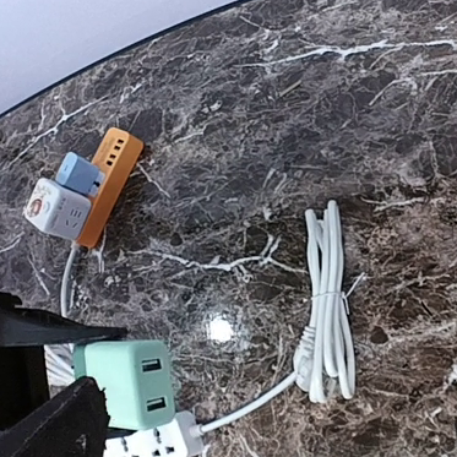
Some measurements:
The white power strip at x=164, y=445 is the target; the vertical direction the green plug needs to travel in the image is down.
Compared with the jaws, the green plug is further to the left in the image.
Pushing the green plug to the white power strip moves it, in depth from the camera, farther
